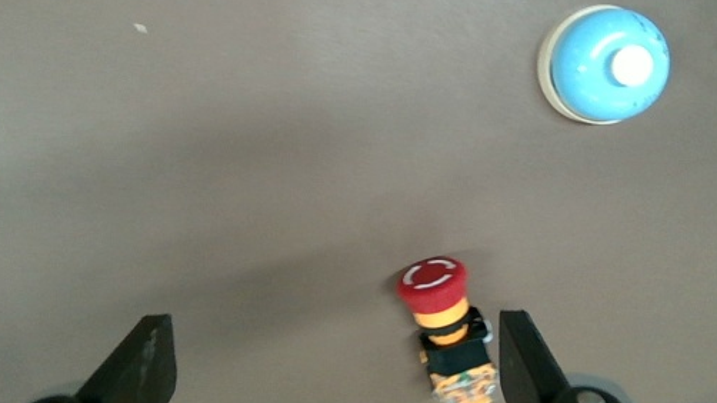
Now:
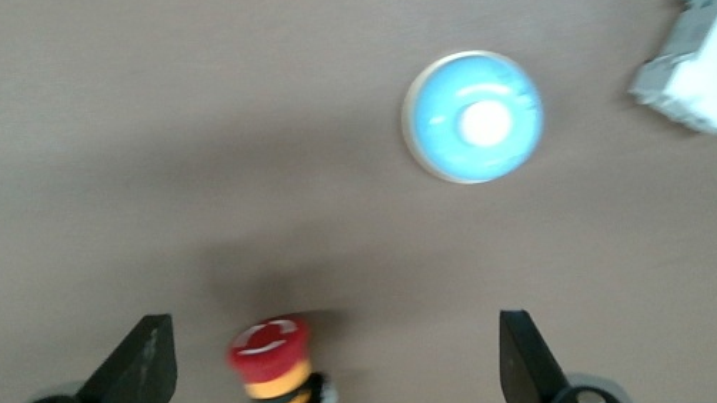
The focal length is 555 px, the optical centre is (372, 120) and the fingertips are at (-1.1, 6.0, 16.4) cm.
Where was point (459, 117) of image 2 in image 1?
[609, 62]
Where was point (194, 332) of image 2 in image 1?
[355, 277]
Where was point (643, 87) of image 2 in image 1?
out of view
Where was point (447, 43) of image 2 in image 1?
[575, 0]
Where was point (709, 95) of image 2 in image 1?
out of view
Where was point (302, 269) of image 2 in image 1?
[454, 213]
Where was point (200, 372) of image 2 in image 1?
[361, 313]
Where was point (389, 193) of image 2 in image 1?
[531, 139]
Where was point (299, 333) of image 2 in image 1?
[459, 270]
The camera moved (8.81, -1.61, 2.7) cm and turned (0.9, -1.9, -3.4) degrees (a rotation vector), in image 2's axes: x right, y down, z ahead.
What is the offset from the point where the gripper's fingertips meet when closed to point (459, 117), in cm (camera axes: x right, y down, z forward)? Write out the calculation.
Match in image 1: (609, 62)
Lens distortion: small
Without the rotation = (609, 62) rotated by (-0.9, 1.9, 3.4) degrees = (634, 85)
Disparity in x = 634 - 459 = 175 px
Pixels from centre = 634 - 372 = 262 px
Depth = (focal length * move right - pixels from centre * move ahead) / disparity = (555 * 8.81 - 262 * 2.7) / 175 = (4889.55 - 707.4) / 175 = 4182.15 / 175 = 23.9 cm
Right of the camera = (x - centre x) * depth / focal length = (459 - 372) * 23.9 / 555 = 3.7 cm
Down from the camera = (y - centre y) * depth / focal length = (117 - 120) * 23.9 / 555 = -0.1 cm
From the fingertips = (right, down, depth) - fingertips = (3.7, -0.1, 23.9) - (-1.1, 6.0, 16.4) = (4.8, -6.1, 7.5) cm
Is that point where the fingertips would close? no
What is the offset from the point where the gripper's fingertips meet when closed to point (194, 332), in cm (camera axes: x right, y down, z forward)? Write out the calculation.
Match in image 1: (355, 277)
Lens distortion: small
Without the rotation = (355, 277) rotated by (-0.9, 1.9, 3.4) degrees = (364, 286)
Disparity in x = 364 - 194 = 170 px
Pixels from centre = 364 - 372 = -8 px
Depth = (focal length * move right - pixels from centre * move ahead) / disparity = (555 * 8.81 - (-8) * 2.7) / 170 = (4889.55 - (-21.6)) / 170 = 4911.15 / 170 = 28.9 cm
Right of the camera = (x - centre x) * depth / focal length = (194 - 372) * 28.9 / 555 = -9.3 cm
Down from the camera = (y - centre y) * depth / focal length = (332 - 120) * 28.9 / 555 = 11.0 cm
From the fingertips = (right, down, depth) - fingertips = (-9.3, 11.0, 28.9) - (-1.1, 6.0, 16.4) = (-8.2, 5.0, 12.5) cm
Is that point where the fingertips would close? no
